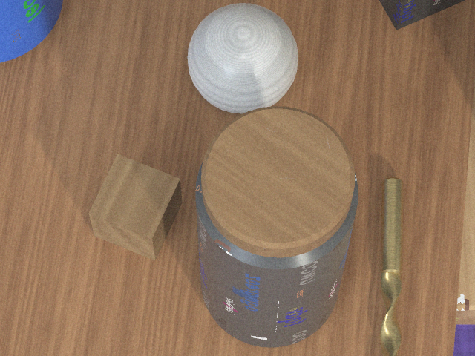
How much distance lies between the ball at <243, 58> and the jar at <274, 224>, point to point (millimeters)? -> 154
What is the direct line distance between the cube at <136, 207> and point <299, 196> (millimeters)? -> 142
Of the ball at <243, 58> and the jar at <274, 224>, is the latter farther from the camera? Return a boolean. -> False
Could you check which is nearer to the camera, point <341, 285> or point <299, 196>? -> point <299, 196>
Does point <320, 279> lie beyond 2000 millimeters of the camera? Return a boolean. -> False
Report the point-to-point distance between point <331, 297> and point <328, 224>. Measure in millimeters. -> 105
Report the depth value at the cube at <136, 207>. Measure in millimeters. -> 752
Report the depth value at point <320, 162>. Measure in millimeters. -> 638
